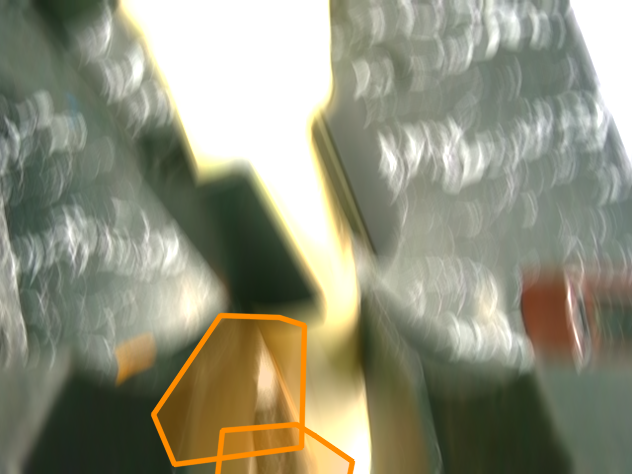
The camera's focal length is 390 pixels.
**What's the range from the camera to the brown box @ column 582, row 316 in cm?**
35.6 cm

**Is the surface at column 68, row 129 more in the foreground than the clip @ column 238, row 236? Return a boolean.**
false

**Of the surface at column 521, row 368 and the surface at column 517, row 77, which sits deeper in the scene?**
the surface at column 517, row 77

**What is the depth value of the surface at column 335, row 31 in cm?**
45.9 cm

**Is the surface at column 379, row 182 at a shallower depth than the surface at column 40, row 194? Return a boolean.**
true

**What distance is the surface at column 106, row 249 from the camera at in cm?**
41.8 cm

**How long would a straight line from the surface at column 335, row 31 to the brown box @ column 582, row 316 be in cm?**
40.5 cm

